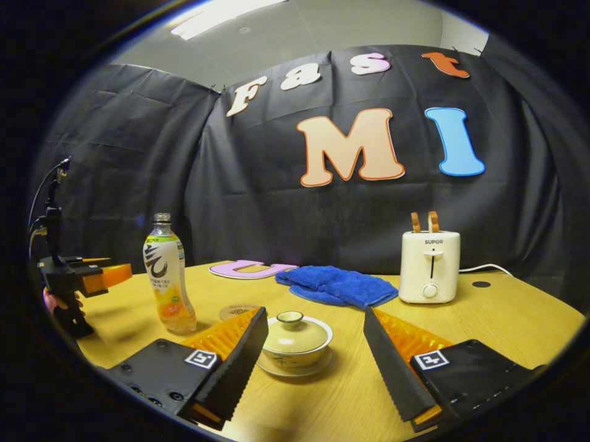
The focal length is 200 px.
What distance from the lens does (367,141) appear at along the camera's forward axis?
622mm

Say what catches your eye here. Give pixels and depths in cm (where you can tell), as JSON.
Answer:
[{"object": "wooden table", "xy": [511, 313]}, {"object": "flat pink letter", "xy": [227, 269], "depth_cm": 73.8}, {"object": "round coaster", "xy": [235, 312]}, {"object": "blue cloth", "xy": [336, 285], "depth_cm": 44.3}, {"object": "pale yellow teacup", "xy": [296, 344], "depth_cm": 16.4}, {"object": "white toaster", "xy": [430, 265], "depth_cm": 32.6}]

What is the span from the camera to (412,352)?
67 millimetres

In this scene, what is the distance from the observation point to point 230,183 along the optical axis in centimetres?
98.6

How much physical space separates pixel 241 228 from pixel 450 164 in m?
0.960

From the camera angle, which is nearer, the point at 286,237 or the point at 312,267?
the point at 312,267

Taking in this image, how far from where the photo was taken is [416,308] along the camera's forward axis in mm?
317

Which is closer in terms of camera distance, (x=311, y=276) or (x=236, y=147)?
(x=311, y=276)

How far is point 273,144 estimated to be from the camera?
84.2 cm

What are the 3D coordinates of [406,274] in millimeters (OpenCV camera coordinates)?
(240, 132, 362)

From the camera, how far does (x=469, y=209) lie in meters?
0.455

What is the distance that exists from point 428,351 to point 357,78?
100.1 cm

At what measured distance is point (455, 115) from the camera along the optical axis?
43.9cm

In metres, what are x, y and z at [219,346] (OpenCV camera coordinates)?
(-0.045, 0.078, 0.083)

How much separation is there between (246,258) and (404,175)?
82.6 cm

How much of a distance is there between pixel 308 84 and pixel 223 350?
1090mm

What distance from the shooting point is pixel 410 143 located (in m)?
0.551

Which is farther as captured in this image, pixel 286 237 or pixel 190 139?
pixel 190 139
